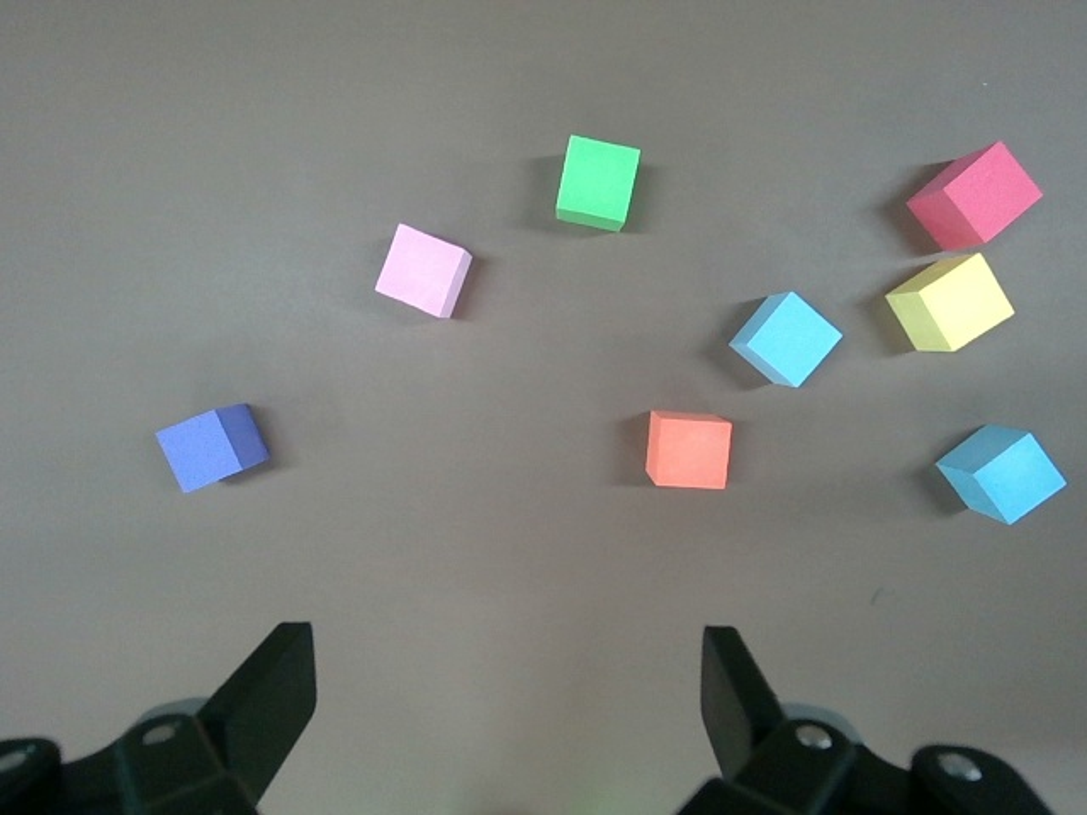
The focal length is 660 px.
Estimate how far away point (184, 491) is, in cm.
65.4
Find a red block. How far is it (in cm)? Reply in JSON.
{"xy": [982, 191], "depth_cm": 55.0}
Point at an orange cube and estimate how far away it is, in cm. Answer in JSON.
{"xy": [688, 442], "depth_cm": 57.9}
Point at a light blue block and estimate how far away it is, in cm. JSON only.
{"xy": [1002, 474], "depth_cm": 58.2}
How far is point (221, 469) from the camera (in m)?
0.59
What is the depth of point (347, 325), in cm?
63.1
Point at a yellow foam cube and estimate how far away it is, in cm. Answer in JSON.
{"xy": [948, 304], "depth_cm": 56.1}
